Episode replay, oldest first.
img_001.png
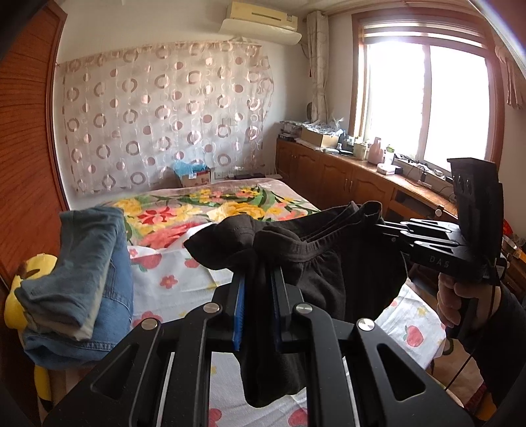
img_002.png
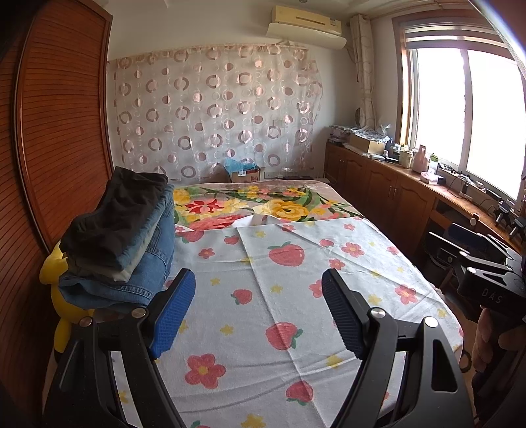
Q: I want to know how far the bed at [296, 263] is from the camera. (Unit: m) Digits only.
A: 0.41
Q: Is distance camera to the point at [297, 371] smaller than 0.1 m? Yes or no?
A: no
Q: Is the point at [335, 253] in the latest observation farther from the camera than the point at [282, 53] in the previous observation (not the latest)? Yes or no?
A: no
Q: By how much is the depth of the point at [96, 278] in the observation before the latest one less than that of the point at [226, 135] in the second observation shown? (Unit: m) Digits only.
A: 1.79
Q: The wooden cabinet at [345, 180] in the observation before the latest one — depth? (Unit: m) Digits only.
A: 1.59
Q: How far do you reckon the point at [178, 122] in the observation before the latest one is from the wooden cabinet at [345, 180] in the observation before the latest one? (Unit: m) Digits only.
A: 1.66
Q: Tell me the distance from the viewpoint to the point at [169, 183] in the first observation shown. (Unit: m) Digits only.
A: 1.96
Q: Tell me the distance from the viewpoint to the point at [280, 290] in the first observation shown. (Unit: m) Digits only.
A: 0.08
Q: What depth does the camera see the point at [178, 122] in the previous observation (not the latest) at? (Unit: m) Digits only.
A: 1.73
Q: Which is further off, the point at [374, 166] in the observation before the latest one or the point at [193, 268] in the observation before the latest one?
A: point at [374, 166] in the observation before the latest one
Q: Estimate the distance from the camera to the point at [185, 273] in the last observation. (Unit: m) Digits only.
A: 0.10
